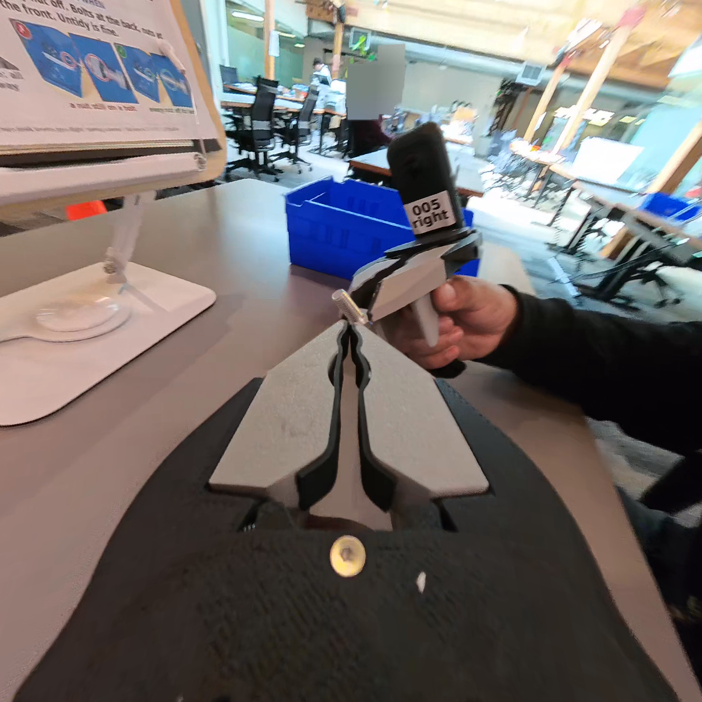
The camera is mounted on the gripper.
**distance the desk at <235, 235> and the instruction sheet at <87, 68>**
roughly 324 mm

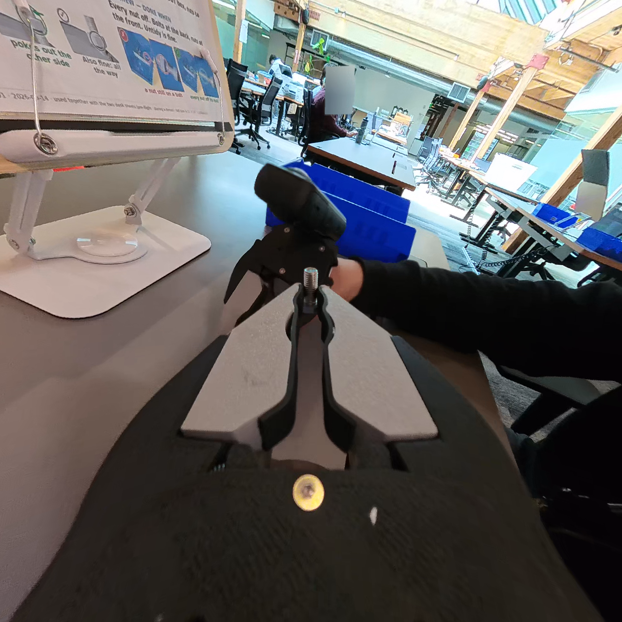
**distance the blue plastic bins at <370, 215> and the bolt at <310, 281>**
roughly 367 mm

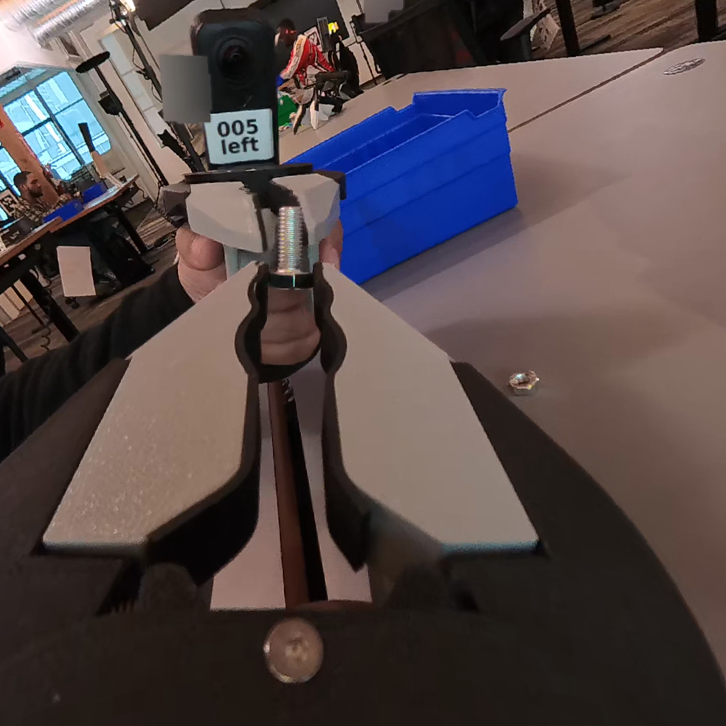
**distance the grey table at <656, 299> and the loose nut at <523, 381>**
roughly 90 mm

